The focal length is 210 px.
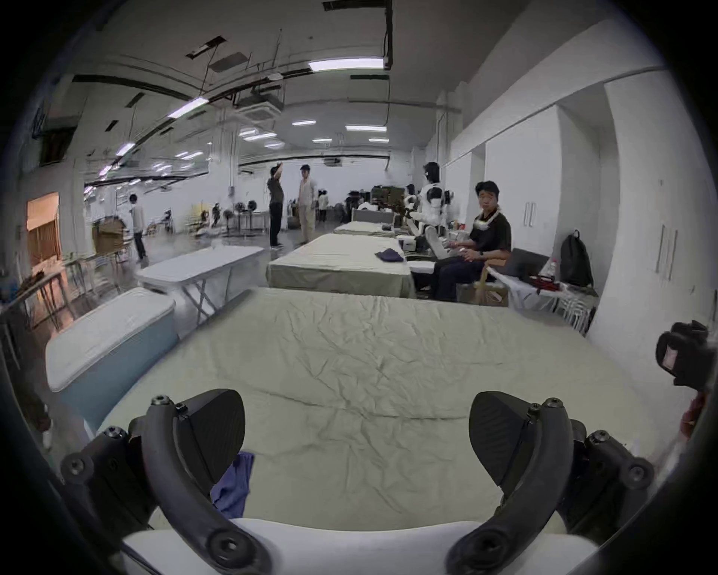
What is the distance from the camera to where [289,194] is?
6.81m

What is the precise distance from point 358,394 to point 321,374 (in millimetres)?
129

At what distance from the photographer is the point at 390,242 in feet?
9.21

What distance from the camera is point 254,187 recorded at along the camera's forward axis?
6281mm

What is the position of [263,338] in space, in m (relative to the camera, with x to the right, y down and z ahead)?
(-0.348, 0.181, 0.715)

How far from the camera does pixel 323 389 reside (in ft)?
1.76

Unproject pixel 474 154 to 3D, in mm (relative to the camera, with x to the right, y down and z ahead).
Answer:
(2173, -2543, 3112)

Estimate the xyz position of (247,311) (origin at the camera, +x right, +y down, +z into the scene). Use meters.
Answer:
(-0.504, 0.103, 0.875)

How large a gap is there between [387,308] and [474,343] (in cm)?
42.4

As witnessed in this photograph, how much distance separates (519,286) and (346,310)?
100.2 centimetres

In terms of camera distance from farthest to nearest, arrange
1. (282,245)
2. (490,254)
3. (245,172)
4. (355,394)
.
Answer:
(245,172) → (282,245) → (490,254) → (355,394)

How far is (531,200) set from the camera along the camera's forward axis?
1.63m

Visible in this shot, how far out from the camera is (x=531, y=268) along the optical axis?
1.08m

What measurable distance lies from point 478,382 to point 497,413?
63.5cm

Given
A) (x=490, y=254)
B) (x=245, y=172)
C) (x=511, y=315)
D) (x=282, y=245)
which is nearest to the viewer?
(x=511, y=315)

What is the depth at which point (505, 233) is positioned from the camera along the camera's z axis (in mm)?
1426

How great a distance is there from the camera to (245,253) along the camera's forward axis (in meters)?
0.99

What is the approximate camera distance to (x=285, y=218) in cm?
682.1

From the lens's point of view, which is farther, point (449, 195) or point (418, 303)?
point (449, 195)

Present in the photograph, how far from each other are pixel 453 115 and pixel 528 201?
16.479ft

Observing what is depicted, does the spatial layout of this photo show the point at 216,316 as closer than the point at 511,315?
Yes

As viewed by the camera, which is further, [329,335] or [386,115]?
[386,115]

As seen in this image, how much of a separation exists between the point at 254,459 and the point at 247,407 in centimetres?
14.8
